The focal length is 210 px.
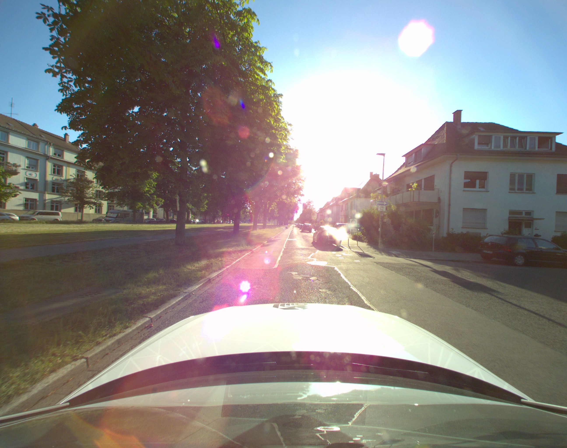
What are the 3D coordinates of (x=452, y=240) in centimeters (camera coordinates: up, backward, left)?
(-119, -1395, -1085)

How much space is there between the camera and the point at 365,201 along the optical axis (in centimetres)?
4047

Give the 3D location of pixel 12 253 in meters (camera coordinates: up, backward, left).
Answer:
(-0.92, -6.37, 8.25)

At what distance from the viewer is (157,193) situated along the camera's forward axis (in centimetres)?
4303

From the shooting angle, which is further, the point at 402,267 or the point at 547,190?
the point at 547,190

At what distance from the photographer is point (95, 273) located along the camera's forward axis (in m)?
5.30

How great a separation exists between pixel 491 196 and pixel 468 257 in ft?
24.2

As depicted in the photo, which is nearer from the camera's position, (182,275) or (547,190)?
(182,275)

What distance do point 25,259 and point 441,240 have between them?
20.0 meters

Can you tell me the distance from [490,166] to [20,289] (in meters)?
24.0

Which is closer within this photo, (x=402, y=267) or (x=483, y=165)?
(x=402, y=267)

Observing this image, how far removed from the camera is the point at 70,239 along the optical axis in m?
10.5

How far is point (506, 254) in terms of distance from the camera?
1027 cm

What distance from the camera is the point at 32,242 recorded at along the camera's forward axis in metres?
9.31

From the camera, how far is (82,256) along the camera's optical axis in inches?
263

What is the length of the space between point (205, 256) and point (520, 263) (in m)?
14.5

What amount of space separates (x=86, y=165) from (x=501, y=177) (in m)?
26.0

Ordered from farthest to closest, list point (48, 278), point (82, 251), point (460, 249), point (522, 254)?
1. point (460, 249)
2. point (522, 254)
3. point (82, 251)
4. point (48, 278)

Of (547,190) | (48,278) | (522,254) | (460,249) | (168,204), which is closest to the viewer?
(48,278)

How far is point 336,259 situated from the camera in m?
9.00

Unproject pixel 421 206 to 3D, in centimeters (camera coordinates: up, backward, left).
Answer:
(141, -1899, -1196)

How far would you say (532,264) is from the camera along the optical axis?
10985mm

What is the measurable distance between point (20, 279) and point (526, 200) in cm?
2605
